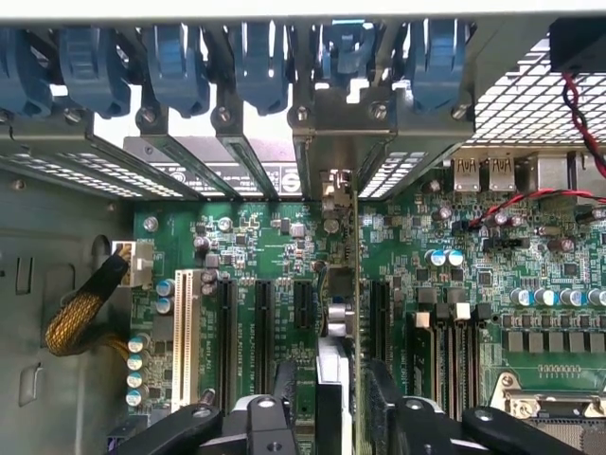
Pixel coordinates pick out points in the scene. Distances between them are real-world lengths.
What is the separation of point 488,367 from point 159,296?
18.1 centimetres

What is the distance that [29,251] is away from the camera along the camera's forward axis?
0.143 metres

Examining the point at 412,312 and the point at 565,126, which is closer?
the point at 565,126

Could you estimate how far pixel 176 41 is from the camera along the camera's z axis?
0.268ft

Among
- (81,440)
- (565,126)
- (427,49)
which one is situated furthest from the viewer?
(81,440)

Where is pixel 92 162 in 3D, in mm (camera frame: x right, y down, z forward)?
(-71, -24, 126)

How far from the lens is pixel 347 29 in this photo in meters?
0.083

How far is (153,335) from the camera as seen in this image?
0.661 ft

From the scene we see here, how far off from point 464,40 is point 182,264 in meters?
0.172

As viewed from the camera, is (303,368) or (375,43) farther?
(303,368)

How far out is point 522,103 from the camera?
0.412 ft

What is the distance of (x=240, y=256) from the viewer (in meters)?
0.206

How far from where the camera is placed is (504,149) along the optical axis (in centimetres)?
17.5

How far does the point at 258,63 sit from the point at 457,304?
151mm

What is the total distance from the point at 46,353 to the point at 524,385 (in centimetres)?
23.0

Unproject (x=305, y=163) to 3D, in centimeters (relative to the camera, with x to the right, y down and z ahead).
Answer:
(0.1, -2.3, 12.7)

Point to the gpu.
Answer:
(338,322)

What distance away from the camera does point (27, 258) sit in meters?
0.142
